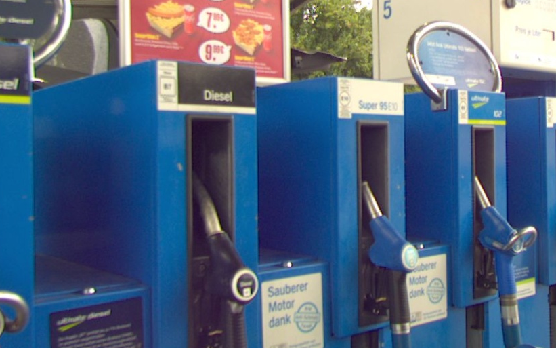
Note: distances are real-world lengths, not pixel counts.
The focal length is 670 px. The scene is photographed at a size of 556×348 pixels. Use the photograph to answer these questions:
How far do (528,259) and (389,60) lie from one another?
9.21 meters

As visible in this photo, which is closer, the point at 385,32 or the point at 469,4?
the point at 469,4

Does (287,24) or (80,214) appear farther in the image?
(80,214)

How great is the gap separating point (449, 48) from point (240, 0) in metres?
0.59

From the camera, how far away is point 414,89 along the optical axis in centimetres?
179

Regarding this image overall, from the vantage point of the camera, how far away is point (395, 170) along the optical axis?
6.37 feet

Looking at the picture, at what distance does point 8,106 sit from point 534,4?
1.26 metres

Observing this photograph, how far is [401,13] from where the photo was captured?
84.0 inches

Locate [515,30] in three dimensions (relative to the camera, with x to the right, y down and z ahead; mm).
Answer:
(698, -402, 1902)

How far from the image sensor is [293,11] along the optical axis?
1725mm

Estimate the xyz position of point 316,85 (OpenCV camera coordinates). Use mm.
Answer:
(101, -216, 1696)

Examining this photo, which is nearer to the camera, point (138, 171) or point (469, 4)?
point (469, 4)

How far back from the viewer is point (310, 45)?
1.63 m

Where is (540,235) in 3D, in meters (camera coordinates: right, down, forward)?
(5.06, 1.14, 12.57)

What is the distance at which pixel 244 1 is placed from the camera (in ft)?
5.39

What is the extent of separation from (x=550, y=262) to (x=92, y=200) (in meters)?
8.64

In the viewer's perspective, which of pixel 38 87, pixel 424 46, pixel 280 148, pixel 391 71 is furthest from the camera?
pixel 424 46

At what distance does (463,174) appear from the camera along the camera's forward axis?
219 centimetres

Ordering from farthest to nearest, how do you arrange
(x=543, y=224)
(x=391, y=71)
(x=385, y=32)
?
(x=543, y=224)
(x=385, y=32)
(x=391, y=71)

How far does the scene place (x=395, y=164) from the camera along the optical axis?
1961mm

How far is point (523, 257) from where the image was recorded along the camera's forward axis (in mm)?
10131

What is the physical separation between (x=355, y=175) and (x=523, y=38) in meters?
0.58

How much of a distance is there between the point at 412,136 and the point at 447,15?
413mm
